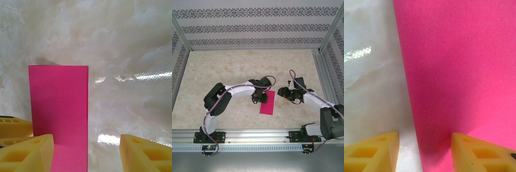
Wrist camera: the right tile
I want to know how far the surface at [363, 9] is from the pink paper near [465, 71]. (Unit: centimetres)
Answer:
About 6.3 centimetres, straight-line.
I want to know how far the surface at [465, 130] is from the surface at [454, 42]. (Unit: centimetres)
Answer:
About 6.0 centimetres, straight-line.
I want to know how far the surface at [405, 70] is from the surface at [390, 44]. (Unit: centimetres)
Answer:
About 1.5 centimetres, straight-line.
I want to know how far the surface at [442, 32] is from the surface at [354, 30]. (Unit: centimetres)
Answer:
About 4.4 centimetres, straight-line.
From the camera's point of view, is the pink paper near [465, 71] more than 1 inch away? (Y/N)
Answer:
Y
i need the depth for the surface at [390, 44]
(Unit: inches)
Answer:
Maybe 2.9 inches.
